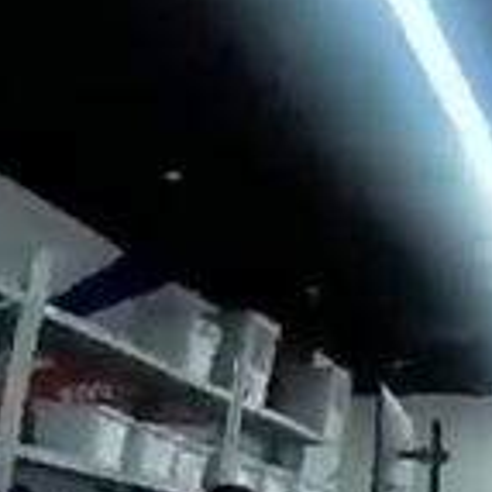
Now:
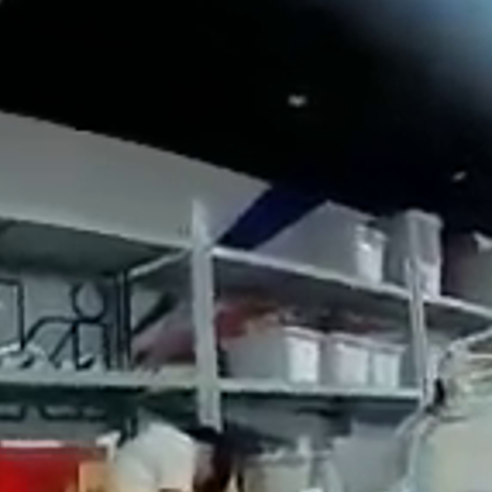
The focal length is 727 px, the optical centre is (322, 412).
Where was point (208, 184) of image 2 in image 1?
[61, 235]
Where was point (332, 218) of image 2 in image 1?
[173, 301]
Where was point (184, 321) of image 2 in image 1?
[0, 371]
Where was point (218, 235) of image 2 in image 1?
[55, 293]
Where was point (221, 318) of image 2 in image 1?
[38, 376]
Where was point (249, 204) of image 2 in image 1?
[96, 268]
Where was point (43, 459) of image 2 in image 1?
out of view
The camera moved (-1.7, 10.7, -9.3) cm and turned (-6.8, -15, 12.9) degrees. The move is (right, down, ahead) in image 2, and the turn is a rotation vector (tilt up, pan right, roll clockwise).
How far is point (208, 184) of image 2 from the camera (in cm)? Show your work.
Match in image 1: (61, 235)
Lens distortion: too large to triangulate
Depth ≈ 378.1 cm
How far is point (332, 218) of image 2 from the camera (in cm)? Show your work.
Match in image 1: (173, 301)
Lens distortion: too large to triangulate
Depth ≈ 439.3 cm
